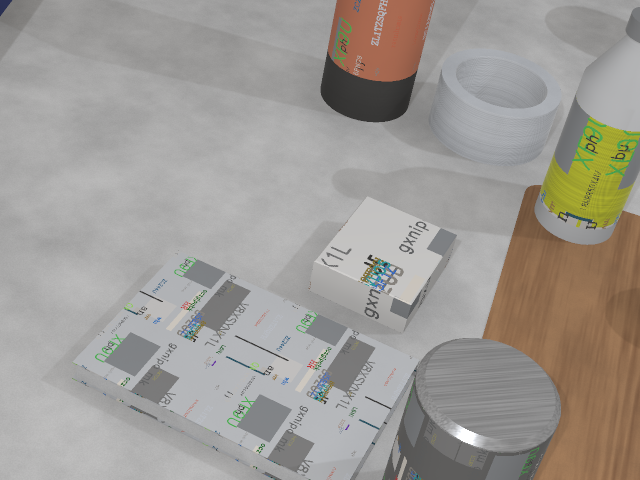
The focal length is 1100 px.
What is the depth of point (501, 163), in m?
0.89
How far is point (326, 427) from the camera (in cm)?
63.6
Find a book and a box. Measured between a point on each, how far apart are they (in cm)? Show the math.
Book: at (248, 373), depth ~ 65.8 cm
Box: at (382, 263), depth ~ 73.2 cm
Difference across the image ~ 10.6 cm
Depth difference = 73.2 - 65.8 = 7.4 cm
Distance = sqrt(difference across the image**2 + depth difference**2) = sqrt(10.6**2 + 7.4**2) = 12.9 cm
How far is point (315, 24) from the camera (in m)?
1.01
